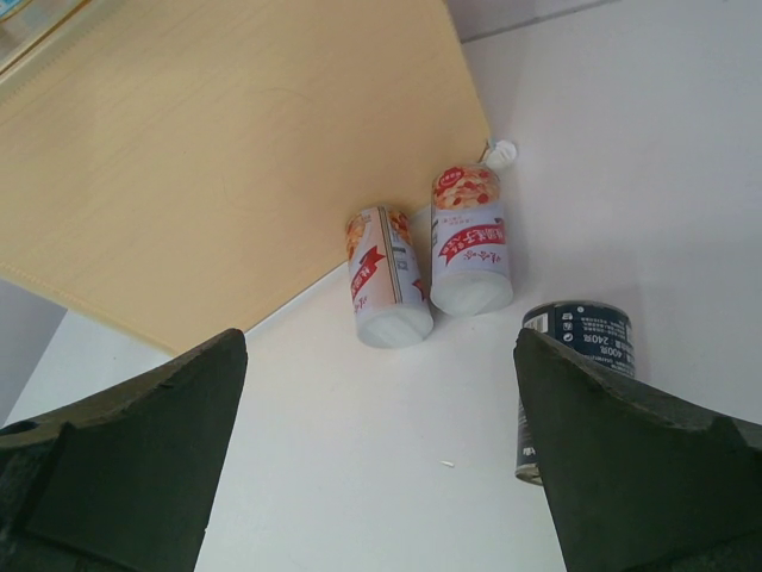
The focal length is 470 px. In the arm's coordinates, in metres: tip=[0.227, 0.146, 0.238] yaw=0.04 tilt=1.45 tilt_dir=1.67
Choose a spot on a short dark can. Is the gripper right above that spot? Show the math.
Short dark can: pixel (595, 333)
Going straight down, the gripper lands at: (518, 463)
Error right in the picture: about 0.069 m
Error up in the picture: about 0.060 m
Picture right, in the arm's axes = (cos(yaw), sin(yaw)) = (cos(0.04), sin(0.04)) = (0.999, 0.040)
Picture up, in the arm's axes = (-sin(yaw), cos(yaw)) = (-0.040, 0.999)
Move = error right * picture right + error up * picture up = 0.069 * (0.999, 0.040) + 0.060 * (-0.040, 0.999) = (0.067, 0.063) m
Target = tip + move = (0.227, 0.146) + (0.067, 0.063) = (0.294, 0.209) m
Length of the move = sqrt(0.067^2 + 0.063^2) = 0.092 m
Lined up (within 0.02 m)? 0.092 >= 0.02, so no
